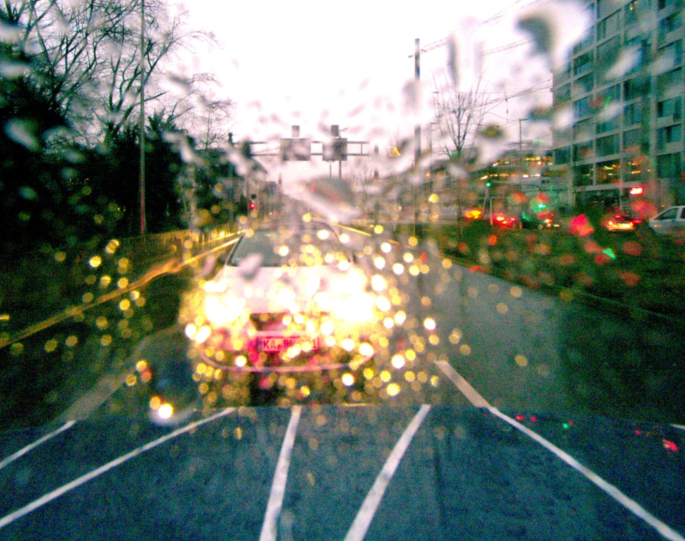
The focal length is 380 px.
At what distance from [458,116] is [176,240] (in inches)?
446

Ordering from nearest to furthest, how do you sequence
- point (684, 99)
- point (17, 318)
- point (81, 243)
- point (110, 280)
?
point (17, 318) < point (110, 280) < point (81, 243) < point (684, 99)

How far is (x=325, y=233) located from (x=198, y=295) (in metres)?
3.83

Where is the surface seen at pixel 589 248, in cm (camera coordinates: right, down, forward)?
(866, -88, 1465)

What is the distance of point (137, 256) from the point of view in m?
10.2

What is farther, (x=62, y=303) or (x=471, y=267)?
(x=471, y=267)

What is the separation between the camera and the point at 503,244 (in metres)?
16.8

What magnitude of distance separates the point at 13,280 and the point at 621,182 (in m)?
60.5

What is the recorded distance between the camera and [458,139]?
13.6 metres

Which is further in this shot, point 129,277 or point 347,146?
point 347,146

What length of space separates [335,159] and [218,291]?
22083mm

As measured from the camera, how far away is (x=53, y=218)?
794 cm

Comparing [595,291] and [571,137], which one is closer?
[595,291]

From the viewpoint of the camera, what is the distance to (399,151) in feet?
78.0

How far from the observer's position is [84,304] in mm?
6531

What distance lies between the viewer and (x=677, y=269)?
10270 millimetres

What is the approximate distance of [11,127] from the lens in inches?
268

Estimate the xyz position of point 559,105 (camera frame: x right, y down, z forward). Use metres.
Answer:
(32.79, -25.42, 59.15)

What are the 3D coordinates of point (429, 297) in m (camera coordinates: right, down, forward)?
(1.56, 0.47, 7.48)

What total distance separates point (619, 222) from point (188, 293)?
89.7 feet

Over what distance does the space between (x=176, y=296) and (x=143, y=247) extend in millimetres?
3951

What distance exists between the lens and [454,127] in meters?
14.4

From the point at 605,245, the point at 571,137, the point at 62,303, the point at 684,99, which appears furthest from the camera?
the point at 571,137
